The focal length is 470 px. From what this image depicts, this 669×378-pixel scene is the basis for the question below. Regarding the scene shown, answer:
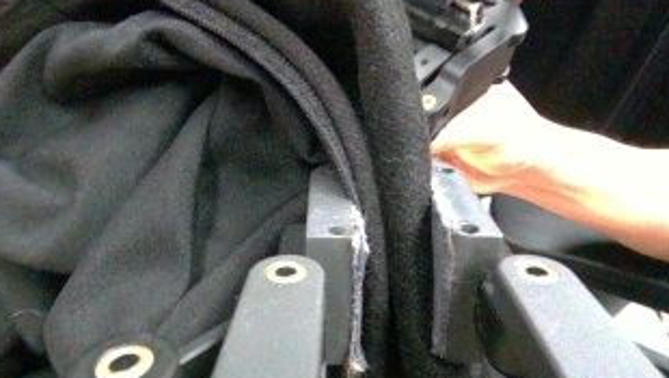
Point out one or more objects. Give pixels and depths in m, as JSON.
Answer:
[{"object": "garment", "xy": [152, 126], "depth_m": 0.117}]

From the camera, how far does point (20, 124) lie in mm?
121

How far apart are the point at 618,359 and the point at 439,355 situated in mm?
34

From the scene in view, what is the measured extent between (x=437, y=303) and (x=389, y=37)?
0.158ft

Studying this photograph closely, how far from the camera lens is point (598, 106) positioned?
1041mm

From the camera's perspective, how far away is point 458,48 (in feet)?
0.59

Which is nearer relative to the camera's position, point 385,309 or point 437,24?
point 385,309

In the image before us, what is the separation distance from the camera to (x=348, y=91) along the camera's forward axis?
0.317 ft

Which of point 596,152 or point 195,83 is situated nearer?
point 195,83

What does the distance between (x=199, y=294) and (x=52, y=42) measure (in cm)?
7.6

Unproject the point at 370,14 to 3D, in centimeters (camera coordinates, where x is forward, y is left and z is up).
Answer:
(8.5, -0.7, 3.2)

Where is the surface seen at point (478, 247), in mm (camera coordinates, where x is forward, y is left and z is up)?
(77, -23, -9)

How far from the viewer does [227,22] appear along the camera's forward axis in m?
0.09

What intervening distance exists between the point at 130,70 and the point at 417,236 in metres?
0.08

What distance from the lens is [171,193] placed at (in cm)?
10.7

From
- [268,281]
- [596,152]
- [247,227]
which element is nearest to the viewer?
[268,281]

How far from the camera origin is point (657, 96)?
99.4 centimetres

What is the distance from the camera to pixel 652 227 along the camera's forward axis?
0.32m
